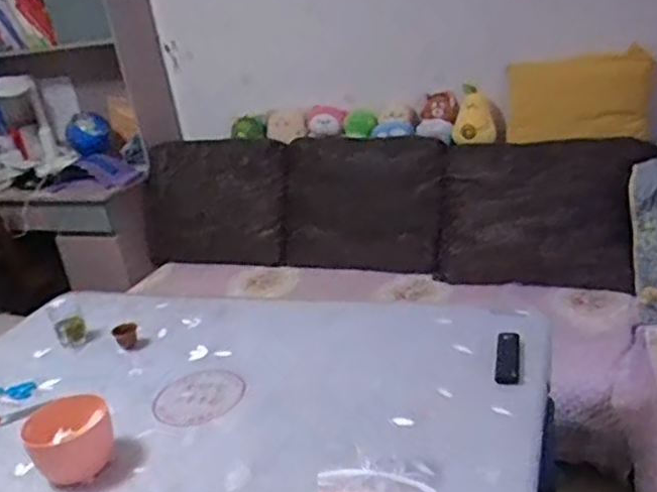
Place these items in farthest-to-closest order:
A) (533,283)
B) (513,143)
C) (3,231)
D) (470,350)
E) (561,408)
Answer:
(3,231), (513,143), (533,283), (561,408), (470,350)

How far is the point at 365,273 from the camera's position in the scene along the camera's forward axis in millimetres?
2269

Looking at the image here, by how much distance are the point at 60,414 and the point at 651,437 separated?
121.0 centimetres

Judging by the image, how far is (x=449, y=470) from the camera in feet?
3.456

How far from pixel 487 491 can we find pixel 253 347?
2.138 feet

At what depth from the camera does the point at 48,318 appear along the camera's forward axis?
1692 millimetres

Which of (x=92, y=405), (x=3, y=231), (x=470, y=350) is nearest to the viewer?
(x=92, y=405)

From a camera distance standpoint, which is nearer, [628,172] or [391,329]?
[391,329]

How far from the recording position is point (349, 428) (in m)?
1.152

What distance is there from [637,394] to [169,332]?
1117mm

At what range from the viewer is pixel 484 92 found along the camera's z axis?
7.499ft

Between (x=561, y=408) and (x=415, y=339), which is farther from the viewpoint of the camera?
(x=561, y=408)

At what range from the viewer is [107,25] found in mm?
2628

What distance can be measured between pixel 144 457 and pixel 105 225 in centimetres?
155.8

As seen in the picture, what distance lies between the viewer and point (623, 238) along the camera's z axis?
1999 millimetres

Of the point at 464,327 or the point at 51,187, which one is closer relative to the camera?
the point at 464,327

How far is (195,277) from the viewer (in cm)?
263.0

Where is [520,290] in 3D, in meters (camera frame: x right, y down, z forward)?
(0.603, 0.141, 2.098)

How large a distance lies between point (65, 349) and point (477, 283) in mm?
1237

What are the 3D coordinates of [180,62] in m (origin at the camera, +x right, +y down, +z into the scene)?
(-0.596, -0.742, 2.743)

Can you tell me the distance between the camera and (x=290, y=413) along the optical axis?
122.1cm

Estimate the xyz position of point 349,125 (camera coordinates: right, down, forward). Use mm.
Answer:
(80, -453, 2533)

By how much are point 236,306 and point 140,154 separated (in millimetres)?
1354
